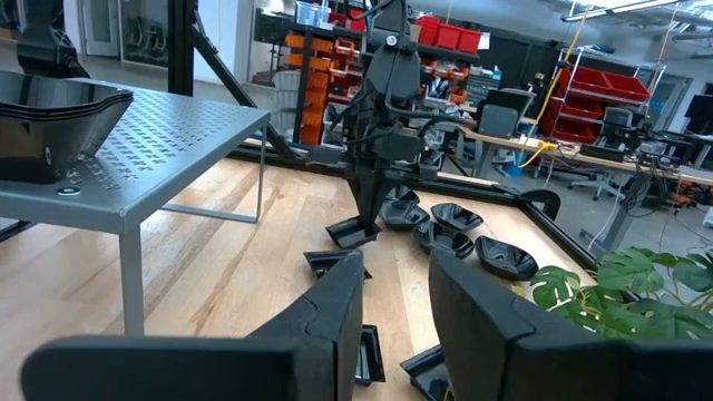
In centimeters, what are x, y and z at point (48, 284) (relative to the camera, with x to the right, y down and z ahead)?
(-28.1, 7.4, 32.4)

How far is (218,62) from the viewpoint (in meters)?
0.666

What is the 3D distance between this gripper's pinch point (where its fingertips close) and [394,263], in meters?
0.367

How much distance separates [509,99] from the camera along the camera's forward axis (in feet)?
7.696

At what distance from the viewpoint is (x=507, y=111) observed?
7.572 feet

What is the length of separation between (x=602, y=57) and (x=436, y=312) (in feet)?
15.263

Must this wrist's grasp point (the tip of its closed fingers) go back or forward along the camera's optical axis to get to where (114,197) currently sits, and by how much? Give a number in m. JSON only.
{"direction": "forward", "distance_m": 0.069}

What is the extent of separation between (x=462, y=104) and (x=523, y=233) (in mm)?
1900

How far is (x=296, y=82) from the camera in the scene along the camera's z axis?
8.944ft

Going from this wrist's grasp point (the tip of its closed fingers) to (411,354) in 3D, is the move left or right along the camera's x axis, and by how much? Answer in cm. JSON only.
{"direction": "right", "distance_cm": 3.8}

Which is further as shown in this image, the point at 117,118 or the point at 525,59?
the point at 525,59

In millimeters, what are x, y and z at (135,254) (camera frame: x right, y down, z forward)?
(-116, 27, 186)

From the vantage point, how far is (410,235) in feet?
1.829

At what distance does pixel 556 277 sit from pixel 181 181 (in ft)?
1.205

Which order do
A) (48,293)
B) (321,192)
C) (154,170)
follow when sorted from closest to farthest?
(154,170)
(48,293)
(321,192)

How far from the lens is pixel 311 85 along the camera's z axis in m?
2.693

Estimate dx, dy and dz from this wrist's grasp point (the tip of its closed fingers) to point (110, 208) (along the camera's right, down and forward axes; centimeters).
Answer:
(-12.6, -1.6, 5.8)

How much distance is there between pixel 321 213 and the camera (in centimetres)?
57.4

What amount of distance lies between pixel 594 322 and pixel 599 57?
4.386 meters

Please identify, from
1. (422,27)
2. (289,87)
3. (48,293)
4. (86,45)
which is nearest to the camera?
(48,293)

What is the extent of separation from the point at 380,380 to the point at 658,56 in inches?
209.97

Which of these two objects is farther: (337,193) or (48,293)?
(337,193)

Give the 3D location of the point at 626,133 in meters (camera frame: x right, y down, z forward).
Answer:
(2.413, -0.627, 3.208)

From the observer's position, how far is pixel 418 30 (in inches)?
84.69

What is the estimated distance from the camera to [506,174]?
348.5 cm

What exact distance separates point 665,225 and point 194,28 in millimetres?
4038

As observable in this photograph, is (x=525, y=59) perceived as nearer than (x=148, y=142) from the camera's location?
No
